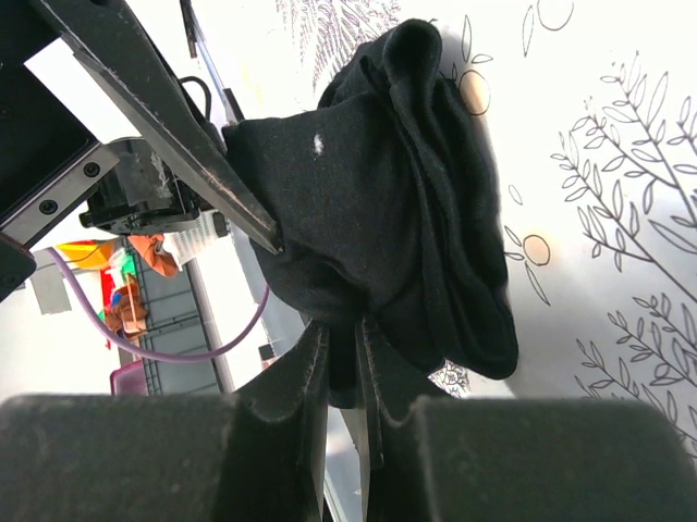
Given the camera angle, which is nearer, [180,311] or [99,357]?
[180,311]

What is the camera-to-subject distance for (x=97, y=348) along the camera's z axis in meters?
2.956

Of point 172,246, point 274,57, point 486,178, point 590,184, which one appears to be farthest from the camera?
point 172,246

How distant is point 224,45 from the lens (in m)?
0.401

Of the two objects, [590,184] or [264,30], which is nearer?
[590,184]

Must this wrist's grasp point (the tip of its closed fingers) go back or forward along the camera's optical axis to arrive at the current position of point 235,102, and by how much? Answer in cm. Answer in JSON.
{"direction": "forward", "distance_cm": 28.0}

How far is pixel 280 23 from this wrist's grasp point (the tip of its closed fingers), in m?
0.178

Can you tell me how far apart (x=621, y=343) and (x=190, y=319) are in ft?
8.679

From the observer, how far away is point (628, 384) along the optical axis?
3.56 inches

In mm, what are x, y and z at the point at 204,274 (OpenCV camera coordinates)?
(-881, 54, 2602)

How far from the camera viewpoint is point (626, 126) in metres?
0.075

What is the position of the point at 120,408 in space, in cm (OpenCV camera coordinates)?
(-1.8, 1.1, 3.3)

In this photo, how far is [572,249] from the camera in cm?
9.4

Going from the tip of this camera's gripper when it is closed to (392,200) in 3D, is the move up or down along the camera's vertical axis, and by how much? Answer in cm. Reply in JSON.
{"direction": "up", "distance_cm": 3.6}

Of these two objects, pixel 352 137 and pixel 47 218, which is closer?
pixel 352 137

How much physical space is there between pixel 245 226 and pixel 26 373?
3.470m

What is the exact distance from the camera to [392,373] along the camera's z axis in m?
0.089

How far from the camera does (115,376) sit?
2392 millimetres

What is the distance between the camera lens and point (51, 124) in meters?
0.150

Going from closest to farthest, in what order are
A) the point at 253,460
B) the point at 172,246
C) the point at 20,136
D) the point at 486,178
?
the point at 253,460 < the point at 486,178 < the point at 20,136 < the point at 172,246

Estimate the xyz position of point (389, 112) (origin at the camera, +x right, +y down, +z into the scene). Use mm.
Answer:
(11, -41, 114)

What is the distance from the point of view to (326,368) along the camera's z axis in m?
0.107

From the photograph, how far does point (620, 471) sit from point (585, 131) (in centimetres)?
7.2

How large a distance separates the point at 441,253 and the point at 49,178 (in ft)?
0.468

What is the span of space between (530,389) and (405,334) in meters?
0.039

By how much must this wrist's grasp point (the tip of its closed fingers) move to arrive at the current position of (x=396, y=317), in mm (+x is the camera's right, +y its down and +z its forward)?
(16, -4, -22)

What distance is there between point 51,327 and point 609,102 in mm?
3586
